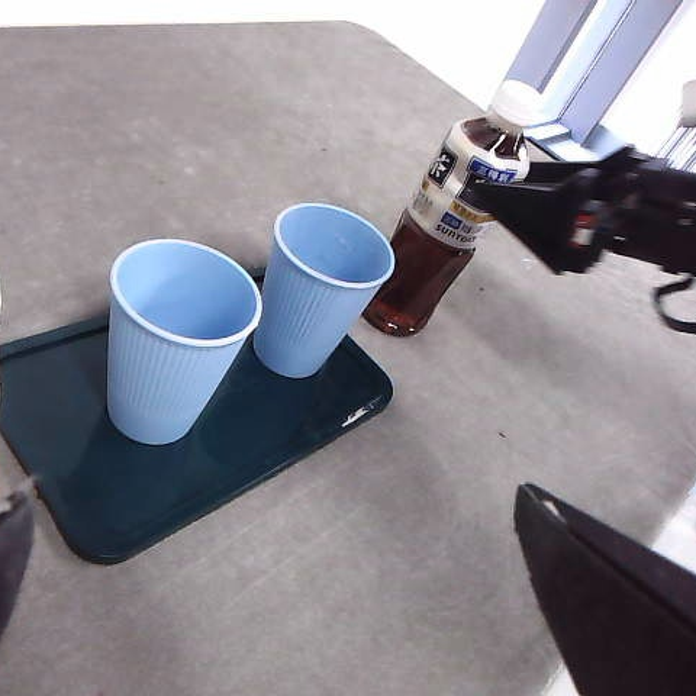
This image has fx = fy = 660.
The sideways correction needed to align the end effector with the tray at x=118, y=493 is 9.4 cm to the left.
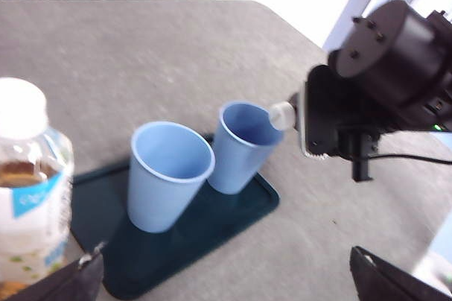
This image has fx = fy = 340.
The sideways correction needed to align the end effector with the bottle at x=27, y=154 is 11.2 cm to the left.
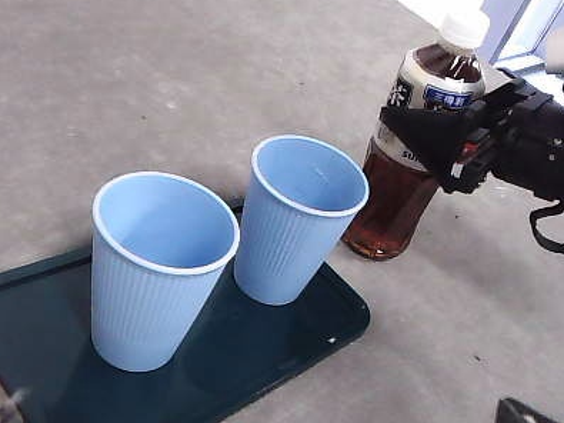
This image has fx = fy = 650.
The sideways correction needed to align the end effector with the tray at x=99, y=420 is 9.8 cm to the left.
